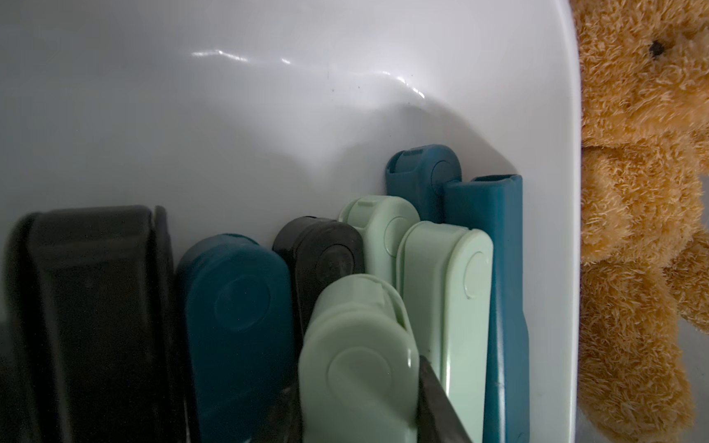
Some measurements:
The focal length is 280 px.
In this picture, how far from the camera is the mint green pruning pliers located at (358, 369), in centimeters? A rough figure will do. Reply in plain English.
The mint green pruning pliers located at (358, 369) sits about 7 cm away.

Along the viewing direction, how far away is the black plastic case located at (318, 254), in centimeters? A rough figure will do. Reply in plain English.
Roughly 9 cm from the viewpoint.

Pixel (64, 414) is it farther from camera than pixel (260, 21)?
Nope.

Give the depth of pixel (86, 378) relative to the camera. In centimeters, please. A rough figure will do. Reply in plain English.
Pixel (86, 378) sits about 6 cm away.

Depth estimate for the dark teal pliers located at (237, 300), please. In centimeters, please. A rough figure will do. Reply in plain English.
Roughly 8 cm.

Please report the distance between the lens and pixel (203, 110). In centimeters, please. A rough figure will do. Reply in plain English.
I'd estimate 9 cm.

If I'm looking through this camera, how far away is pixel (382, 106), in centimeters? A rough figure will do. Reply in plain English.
It's about 13 cm away.

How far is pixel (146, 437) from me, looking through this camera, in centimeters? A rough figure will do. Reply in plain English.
About 7 cm.

